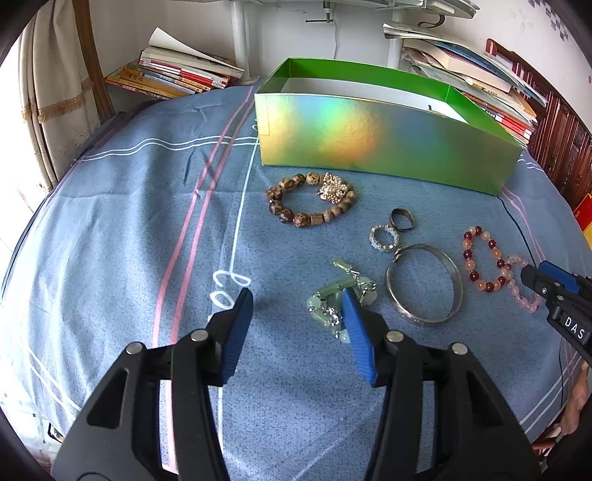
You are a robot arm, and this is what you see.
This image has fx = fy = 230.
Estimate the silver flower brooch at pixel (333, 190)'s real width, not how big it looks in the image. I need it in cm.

Looks like 2.1 cm.

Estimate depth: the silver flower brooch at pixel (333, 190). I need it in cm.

17.5 cm from the camera.

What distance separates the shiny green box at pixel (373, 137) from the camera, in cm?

Estimated at 17.1 cm.

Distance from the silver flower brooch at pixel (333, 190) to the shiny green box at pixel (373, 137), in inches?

Around 2.4 in.

